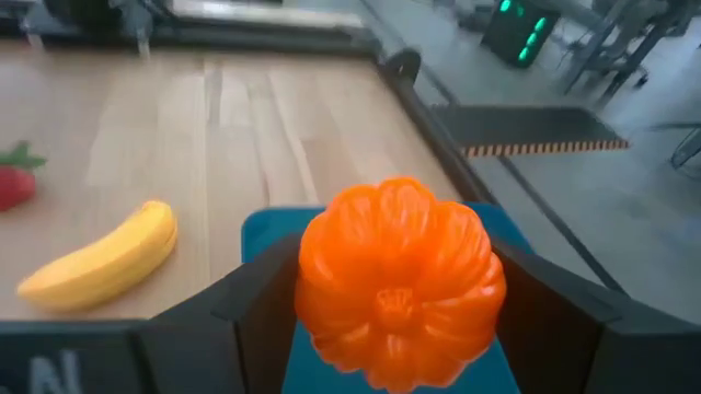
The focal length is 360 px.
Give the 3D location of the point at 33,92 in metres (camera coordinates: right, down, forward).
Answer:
(-0.313, -0.102, 0.346)

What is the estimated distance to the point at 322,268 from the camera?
83 mm

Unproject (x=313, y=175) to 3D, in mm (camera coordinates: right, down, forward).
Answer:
(-36, -20, 346)

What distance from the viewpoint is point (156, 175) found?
306mm

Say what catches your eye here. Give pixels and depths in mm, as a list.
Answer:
- ribbed orange (400, 278): 81 mm

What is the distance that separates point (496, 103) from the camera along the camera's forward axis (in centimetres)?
238.5

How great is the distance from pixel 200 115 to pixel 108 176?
0.379 ft

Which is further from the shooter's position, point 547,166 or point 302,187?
point 547,166

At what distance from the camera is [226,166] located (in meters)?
0.33

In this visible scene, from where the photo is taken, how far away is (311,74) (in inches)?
18.94

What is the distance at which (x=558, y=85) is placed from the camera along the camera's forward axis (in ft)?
9.31

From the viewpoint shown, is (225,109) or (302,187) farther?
(225,109)

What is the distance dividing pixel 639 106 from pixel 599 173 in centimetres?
136.7

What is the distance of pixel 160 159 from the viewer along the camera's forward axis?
32.0 centimetres

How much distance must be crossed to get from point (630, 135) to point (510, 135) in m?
1.08

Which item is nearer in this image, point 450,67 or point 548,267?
point 548,267

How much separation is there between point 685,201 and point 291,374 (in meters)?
2.65

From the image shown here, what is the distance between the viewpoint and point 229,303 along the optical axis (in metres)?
0.06
